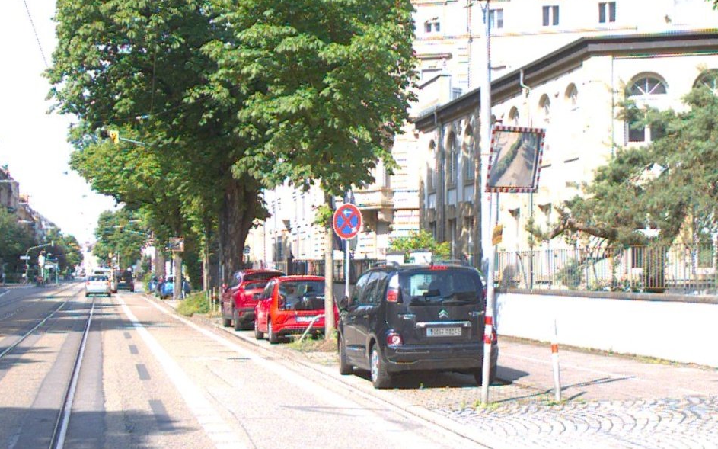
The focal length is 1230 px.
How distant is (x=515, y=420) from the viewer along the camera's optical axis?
13588 millimetres

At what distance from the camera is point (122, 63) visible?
46.0 metres

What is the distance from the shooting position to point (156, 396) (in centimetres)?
1597

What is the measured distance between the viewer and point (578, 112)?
128ft

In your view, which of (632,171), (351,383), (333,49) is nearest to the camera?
(351,383)

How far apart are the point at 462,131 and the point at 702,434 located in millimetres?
39403

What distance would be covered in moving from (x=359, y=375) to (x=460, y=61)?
48175 mm

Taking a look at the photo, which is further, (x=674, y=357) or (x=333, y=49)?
(x=333, y=49)

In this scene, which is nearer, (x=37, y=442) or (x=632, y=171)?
(x=37, y=442)

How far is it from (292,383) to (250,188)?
78.2 ft

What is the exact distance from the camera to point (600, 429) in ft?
41.7

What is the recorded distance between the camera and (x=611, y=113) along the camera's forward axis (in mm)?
32053

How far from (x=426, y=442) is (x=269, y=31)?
15.0m

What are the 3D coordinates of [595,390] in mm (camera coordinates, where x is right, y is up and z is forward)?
(3083, -2066, 15963)

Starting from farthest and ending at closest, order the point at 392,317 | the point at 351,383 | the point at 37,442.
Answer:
the point at 351,383 → the point at 392,317 → the point at 37,442

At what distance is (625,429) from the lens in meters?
12.6

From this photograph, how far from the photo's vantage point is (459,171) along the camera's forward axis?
51.5m

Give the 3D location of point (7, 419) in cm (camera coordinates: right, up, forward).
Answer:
(-385, -203, 1339)

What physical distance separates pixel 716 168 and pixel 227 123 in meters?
18.1

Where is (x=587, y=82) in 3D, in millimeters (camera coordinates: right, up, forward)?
(7005, 4125, 37947)

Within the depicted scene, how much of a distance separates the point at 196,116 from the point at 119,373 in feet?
74.6

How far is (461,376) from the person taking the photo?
17296 mm
